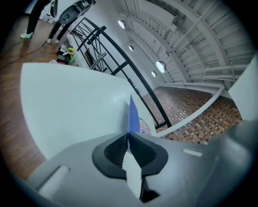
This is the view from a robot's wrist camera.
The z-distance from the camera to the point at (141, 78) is 101cm.
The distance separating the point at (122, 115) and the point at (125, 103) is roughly 10cm.
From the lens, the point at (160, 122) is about 152cm away.
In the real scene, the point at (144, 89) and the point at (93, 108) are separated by 654cm, point to point.
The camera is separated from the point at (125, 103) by 32cm.
